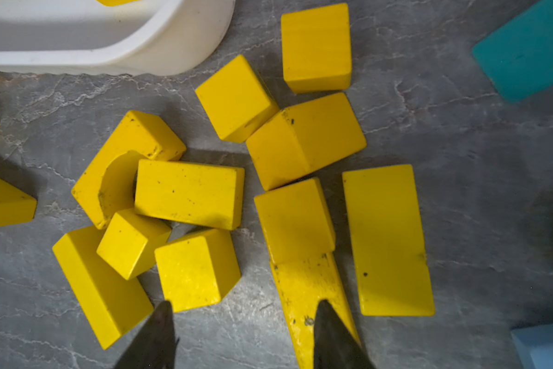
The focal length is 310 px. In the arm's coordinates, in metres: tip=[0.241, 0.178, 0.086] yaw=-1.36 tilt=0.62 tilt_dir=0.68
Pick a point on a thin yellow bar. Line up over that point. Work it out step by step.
Thin yellow bar: pixel (299, 286)
Spot straight below the gripper: (279, 266)
Offset right in the picture ≈ 0.010 m
Offset up in the picture ≈ -0.008 m
Picture right, in the arm's axes = (cos(yaw), sin(yaw)) = (cos(-1.36), sin(-1.36)) = (0.209, -0.978)
Picture up, in the arm's axes = (-sin(yaw), cos(yaw)) = (0.978, 0.209)
Move = offset right × picture right + offset up × picture up = 0.010 × (0.209, -0.978) + (-0.008) × (0.978, 0.209) = (-0.006, -0.011) m
Goal = tip + move = (0.241, 0.178) + (-0.006, -0.011) = (0.235, 0.167) m
Distance to move = √((-0.006)² + (-0.011)²) = 0.013 m
Lined up already (within 0.02 m)? 0.013 < 0.02, so yes
